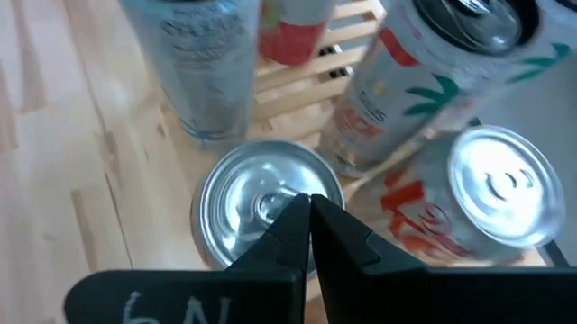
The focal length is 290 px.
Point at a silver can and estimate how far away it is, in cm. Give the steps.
Pixel: (465, 203)
Edge pixels: (428, 145), (486, 260)
Span in the image = √((486 - 428)² + (260 - 145)²) = 129 px
Actual span ≈ 5.5 cm
Depth = focal length × actual span / span in the image = 290 × 5.5 / 129 = 12.4 cm
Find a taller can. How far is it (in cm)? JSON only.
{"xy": [196, 34], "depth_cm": 10.4}
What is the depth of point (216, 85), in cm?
13.8
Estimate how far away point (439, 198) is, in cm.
12.4
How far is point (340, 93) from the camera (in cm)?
27.2
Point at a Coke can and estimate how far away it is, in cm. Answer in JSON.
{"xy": [445, 40], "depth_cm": 10.5}
